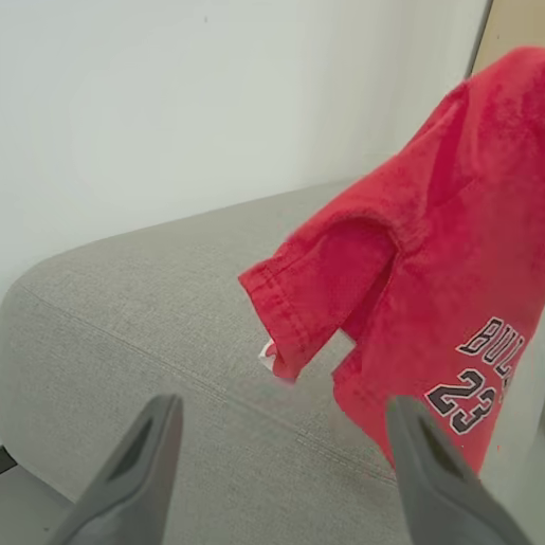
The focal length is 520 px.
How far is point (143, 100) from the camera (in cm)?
67.2
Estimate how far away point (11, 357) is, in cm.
54.0
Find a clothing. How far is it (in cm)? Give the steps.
Position in the image: (418, 266)
Edge pixels: (343, 410), (488, 68)
Size in the image = √((488 - 343)² + (410 - 68)²) = 371 px
True size ≈ 18.8 cm
Distance from the camera = focal length · true size / size in the image = 520 · 18.8 / 371 = 26.4 cm
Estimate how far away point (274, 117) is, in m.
0.919
